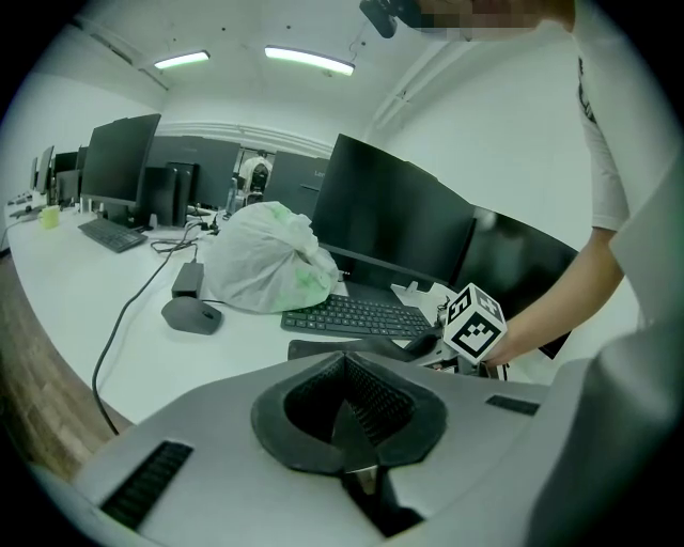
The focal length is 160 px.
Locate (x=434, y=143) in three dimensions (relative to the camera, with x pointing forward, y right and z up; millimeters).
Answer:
(1296, 959, 1370)

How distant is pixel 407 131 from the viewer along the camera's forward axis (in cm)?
190.9

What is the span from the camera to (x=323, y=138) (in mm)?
2456

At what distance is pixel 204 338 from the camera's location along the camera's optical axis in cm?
20.4

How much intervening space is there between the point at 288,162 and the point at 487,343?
2.901 ft

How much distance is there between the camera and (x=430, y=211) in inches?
18.08

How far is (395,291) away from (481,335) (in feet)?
1.690

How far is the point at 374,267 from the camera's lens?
58.6cm

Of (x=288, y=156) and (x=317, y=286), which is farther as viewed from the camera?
(x=288, y=156)

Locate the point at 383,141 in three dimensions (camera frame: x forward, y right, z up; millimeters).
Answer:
(2625, 785, 2612)

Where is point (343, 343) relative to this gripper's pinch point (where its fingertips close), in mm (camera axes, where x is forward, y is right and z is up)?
(181, -8, -80)

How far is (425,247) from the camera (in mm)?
498

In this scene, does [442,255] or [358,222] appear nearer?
[358,222]

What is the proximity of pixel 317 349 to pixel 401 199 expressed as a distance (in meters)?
0.447

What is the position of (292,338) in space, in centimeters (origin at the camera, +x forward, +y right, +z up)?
(27.9, -9.5, -12.0)

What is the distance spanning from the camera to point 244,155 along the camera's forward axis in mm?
2743

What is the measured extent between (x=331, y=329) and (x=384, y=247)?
290 mm

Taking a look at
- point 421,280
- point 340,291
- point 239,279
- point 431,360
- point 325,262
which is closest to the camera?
point 431,360

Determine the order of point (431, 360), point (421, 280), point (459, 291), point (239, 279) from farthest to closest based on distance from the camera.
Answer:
point (421, 280)
point (459, 291)
point (239, 279)
point (431, 360)

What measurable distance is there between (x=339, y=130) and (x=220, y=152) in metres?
2.855

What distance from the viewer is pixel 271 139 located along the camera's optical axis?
2.419 meters

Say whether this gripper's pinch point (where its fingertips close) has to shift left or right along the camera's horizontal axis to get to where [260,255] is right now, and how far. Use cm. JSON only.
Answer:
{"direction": "left", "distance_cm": 15.0}

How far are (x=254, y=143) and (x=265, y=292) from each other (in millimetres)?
3917

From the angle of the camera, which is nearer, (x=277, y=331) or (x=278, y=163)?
(x=277, y=331)

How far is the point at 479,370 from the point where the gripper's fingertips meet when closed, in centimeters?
22.3

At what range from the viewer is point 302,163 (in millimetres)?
636

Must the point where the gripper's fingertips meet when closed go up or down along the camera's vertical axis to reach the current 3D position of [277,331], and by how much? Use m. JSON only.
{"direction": "down", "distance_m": 0.056}
